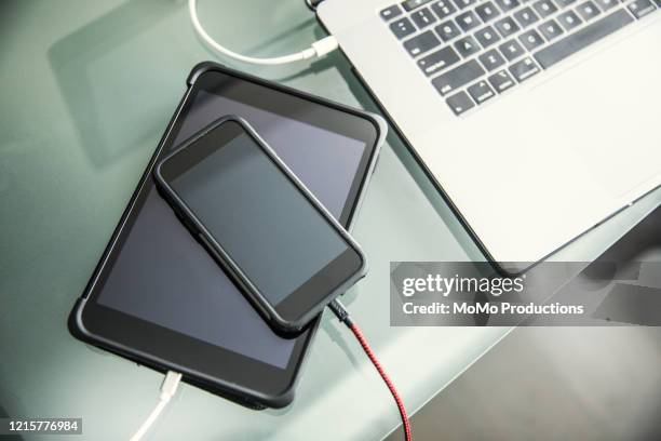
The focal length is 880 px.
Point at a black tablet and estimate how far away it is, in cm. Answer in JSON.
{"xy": [180, 274], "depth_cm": 59.6}
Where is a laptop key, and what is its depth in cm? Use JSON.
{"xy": [582, 38], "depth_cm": 67.2}
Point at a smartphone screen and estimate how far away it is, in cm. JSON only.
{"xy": [260, 219], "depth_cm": 60.3}
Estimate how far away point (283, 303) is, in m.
0.577
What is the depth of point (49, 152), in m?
0.654
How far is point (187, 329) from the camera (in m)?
0.584
